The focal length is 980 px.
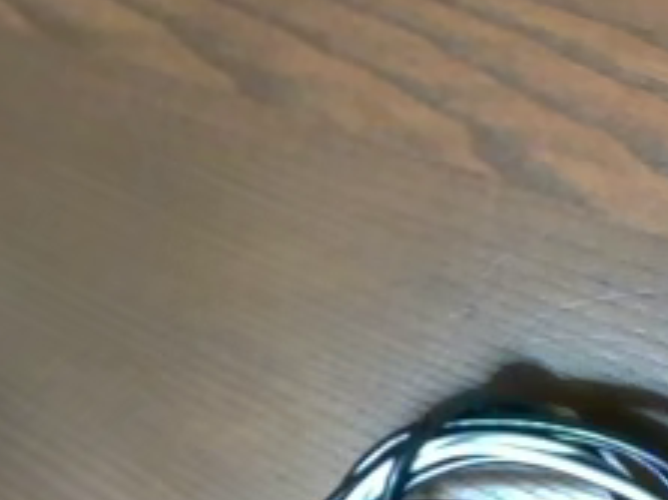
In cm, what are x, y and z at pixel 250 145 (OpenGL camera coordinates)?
(-2.3, 3.1, -30.6)

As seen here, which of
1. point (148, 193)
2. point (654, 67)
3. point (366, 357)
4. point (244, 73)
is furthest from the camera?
point (148, 193)

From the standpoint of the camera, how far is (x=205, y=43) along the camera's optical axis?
0.315 m

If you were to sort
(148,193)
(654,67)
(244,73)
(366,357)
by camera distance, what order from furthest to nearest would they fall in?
(148,193), (244,73), (366,357), (654,67)

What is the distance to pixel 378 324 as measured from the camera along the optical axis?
281 millimetres

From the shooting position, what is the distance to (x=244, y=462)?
30.7 cm

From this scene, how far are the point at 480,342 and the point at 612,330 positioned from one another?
0.124 feet

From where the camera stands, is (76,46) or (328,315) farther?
(76,46)

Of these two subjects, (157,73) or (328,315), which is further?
(157,73)

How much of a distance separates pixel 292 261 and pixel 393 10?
0.079m

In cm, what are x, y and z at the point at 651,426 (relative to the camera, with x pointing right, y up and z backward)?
(8.1, -4.5, -23.6)

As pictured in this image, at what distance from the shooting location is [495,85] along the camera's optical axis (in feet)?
0.856

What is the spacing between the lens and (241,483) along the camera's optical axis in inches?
12.13

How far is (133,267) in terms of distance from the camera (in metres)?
0.331

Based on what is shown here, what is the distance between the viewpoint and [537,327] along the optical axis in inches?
9.99

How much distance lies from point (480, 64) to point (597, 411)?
98mm

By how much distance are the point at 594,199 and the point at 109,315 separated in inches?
6.68

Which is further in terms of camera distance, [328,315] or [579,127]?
[328,315]

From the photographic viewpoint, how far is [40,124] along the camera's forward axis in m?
0.353

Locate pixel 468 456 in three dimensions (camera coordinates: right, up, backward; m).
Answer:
(0.035, -0.053, -0.247)

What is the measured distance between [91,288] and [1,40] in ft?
0.301

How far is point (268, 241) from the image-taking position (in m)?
0.302

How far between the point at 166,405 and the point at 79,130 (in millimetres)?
95
